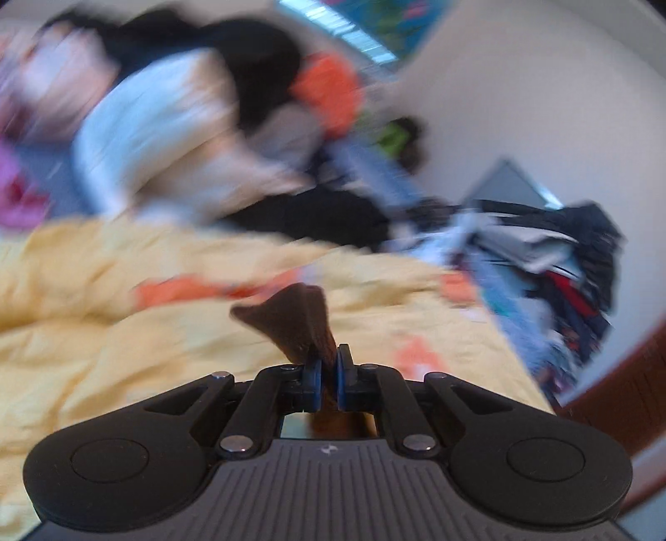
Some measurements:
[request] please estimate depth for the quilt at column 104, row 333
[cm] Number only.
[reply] 16.6
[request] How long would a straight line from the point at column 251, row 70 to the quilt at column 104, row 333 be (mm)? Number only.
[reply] 461
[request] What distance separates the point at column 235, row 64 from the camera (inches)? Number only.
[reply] 15.5
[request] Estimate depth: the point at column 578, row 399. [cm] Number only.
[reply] 171.4
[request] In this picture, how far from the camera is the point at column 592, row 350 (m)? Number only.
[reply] 1.476
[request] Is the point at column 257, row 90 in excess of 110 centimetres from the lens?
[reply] No.
